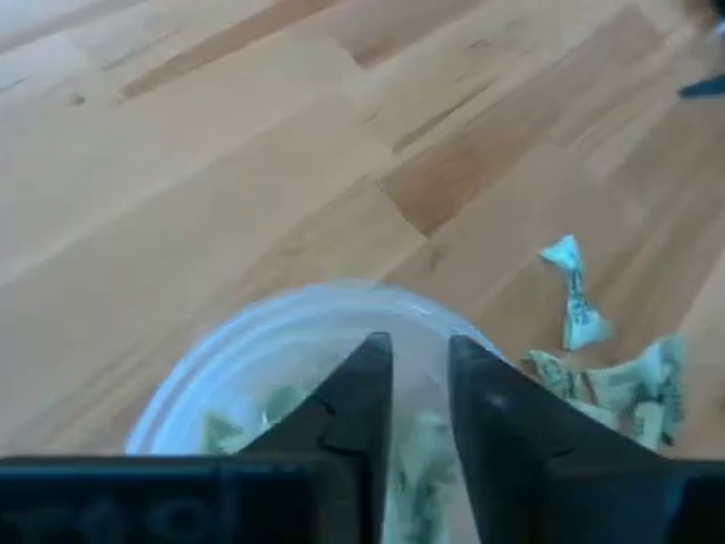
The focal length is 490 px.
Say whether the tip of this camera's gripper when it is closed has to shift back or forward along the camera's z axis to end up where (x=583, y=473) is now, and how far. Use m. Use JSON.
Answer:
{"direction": "back", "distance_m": 0.054}

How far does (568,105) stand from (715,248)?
0.135 m

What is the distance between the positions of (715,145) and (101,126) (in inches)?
15.75

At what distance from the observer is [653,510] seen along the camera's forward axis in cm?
4.3

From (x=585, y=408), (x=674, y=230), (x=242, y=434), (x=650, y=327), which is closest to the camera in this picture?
(x=242, y=434)

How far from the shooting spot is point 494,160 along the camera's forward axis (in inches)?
10.90

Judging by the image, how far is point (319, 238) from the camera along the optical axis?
0.227 m

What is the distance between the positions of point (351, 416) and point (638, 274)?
268 millimetres

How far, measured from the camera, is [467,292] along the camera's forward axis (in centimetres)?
24.0

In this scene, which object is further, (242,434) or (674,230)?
(674,230)

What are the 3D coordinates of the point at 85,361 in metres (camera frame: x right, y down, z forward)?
(-0.101, 0.033, 0.181)

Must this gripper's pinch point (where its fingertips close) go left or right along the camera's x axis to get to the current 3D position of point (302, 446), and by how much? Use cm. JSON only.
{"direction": "left", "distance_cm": 2.2}

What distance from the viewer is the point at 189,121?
0.228 m

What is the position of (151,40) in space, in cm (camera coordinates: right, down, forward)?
(-10.1, -11.1, 23.7)

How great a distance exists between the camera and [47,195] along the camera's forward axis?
0.198m

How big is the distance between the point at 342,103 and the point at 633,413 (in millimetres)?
215

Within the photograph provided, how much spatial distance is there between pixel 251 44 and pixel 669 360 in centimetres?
26.7

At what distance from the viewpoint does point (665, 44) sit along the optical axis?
37.9 cm

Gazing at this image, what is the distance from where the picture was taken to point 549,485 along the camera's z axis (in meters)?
0.062

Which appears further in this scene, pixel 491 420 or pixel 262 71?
pixel 262 71

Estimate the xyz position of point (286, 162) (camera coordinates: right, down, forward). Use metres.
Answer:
(-0.036, -0.052, 0.236)

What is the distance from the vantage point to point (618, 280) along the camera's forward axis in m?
0.273

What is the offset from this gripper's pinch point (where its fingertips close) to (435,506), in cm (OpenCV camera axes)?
(1.5, 7.3, 8.3)

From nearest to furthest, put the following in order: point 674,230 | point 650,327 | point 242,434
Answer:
point 242,434 < point 650,327 < point 674,230

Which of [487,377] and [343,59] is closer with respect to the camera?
[487,377]

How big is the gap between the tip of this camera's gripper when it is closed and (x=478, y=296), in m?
0.139

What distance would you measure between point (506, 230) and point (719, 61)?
304 mm
